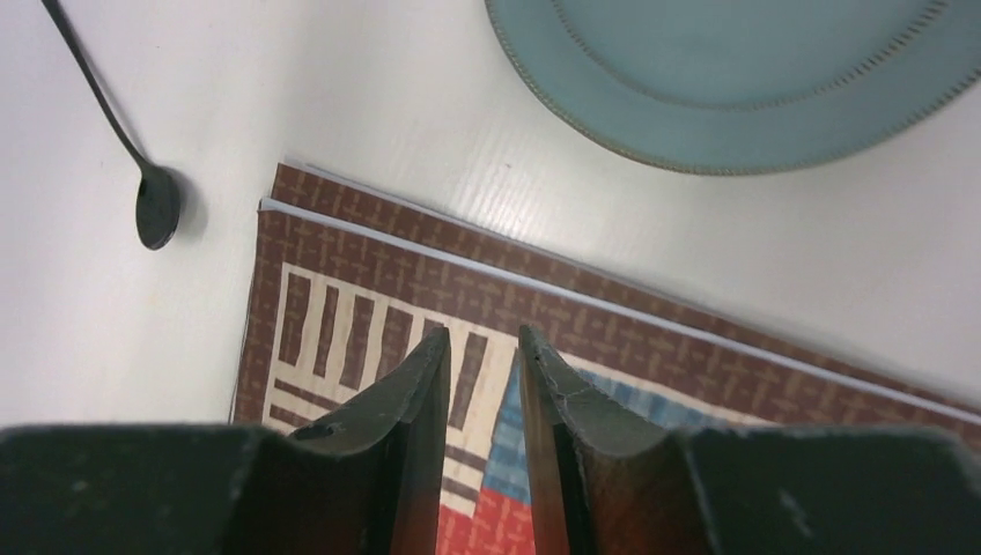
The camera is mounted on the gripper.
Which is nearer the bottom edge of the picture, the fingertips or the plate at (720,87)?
The fingertips.
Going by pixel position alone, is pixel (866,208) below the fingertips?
No.
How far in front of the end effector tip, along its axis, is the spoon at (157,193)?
14.2 cm.
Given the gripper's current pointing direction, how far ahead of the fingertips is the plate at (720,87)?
11.5 cm.
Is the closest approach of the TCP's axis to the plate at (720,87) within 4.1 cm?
No.
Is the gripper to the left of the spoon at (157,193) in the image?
No.
